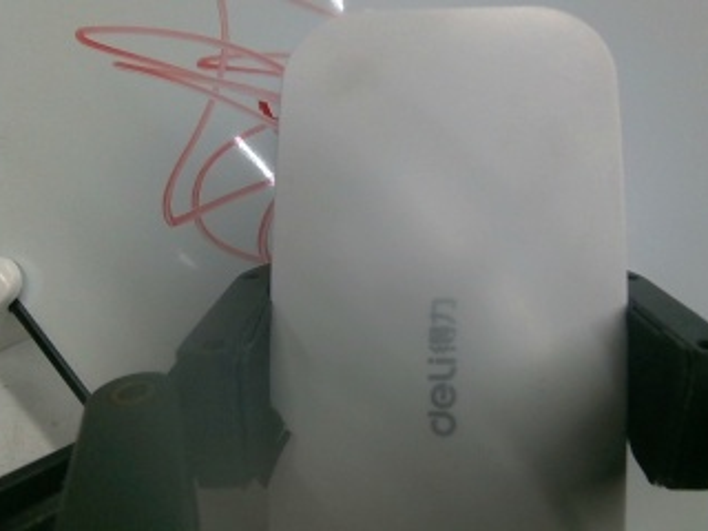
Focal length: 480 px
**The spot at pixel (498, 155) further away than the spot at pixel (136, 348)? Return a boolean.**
False

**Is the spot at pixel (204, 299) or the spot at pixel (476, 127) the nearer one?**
That would be the spot at pixel (476, 127).

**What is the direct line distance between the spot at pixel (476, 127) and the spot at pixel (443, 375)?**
They're about 4.0 cm apart.

